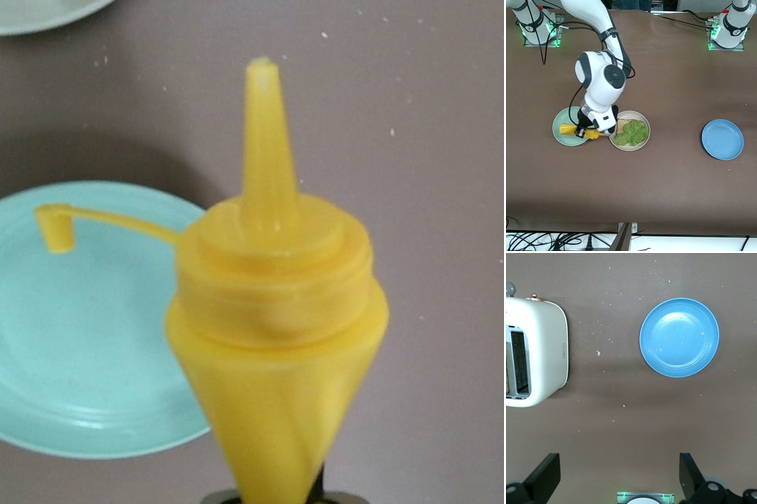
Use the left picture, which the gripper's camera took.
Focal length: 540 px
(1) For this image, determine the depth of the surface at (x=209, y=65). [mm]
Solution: 289
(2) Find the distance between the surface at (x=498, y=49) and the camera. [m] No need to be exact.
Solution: 0.30
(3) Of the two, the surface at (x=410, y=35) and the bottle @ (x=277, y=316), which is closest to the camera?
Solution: bottle @ (x=277, y=316)
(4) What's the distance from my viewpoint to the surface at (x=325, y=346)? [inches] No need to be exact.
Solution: 5
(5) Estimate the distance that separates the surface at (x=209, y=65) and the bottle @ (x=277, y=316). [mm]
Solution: 207
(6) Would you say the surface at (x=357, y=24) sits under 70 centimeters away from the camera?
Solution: yep
